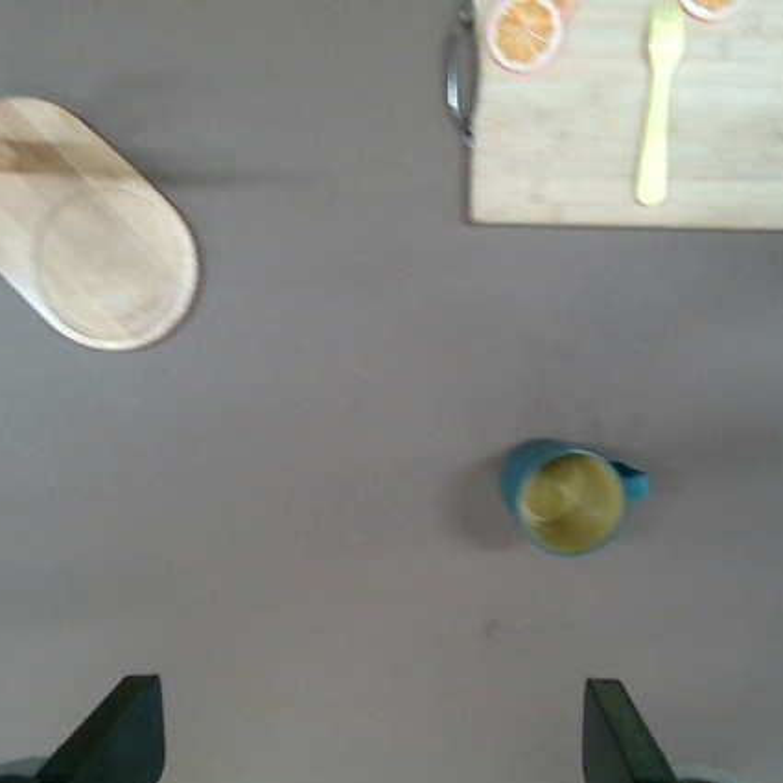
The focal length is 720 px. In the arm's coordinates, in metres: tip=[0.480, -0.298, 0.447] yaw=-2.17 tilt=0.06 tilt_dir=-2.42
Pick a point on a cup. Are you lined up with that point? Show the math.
Cup: pixel (570, 496)
Where the gripper would land: (377, 469)
Gap right in the image ≈ 0.155 m
Gap up in the image ≈ -0.020 m
Image right, in the arm's axes = (cos(yaw), sin(yaw)) = (cos(-2.17), sin(-2.17)) = (-0.564, -0.826)
Image up, in the arm's axes = (-sin(yaw), cos(yaw)) = (0.826, -0.564)
Move = gap right × image right + gap up × image up = 0.155 × (-0.564, -0.826) + (-0.020) × (0.826, -0.564) = (-0.104, -0.117) m
Target = tip + move = (0.480, -0.298) + (-0.104, -0.117) = (0.376, -0.415) m
Length of the move = √((-0.104)² + (-0.117)²) = 0.157 m
Lined up (within 0.02 m)? 0.157 ≥ 0.02, so no
